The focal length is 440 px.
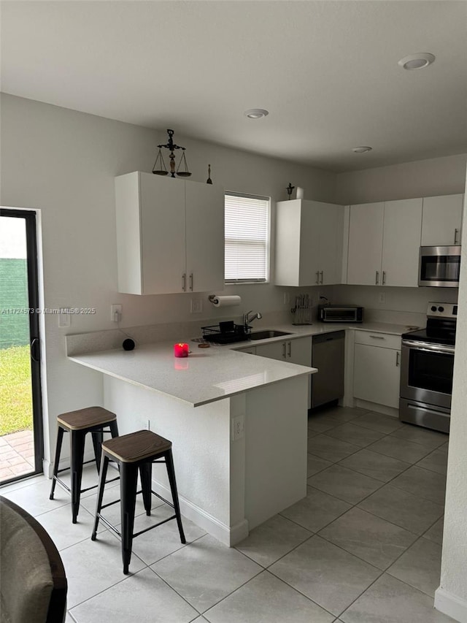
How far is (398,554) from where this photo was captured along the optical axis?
2430mm

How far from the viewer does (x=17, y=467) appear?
10.7ft

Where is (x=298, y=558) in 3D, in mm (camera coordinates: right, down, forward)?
(347, 1326, 2393)

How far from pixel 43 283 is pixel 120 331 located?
2.34 ft

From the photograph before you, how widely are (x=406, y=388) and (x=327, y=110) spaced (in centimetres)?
269

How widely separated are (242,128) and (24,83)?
1.61 metres

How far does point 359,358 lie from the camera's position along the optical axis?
15.6 ft

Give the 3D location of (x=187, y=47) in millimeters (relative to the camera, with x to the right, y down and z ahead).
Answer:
(-227, -1312, 2211)

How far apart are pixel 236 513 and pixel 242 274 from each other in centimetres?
253

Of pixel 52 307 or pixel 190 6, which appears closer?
pixel 190 6

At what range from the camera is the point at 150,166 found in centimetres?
365

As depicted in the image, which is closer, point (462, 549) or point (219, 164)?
point (462, 549)

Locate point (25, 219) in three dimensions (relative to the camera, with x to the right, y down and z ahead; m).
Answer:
(-1.45, -0.64, 3.11)

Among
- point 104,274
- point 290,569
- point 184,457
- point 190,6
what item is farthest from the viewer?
point 104,274

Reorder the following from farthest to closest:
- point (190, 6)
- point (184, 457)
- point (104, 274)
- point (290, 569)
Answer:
point (104, 274) → point (184, 457) → point (290, 569) → point (190, 6)

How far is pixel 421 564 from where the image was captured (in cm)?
235

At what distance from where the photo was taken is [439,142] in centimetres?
400

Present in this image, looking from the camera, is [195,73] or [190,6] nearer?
[190,6]

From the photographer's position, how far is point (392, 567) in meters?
2.32

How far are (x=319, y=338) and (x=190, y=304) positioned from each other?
1.38 m

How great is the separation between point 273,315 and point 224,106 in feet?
7.67

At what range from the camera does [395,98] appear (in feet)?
9.54

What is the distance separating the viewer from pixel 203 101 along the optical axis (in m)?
2.95
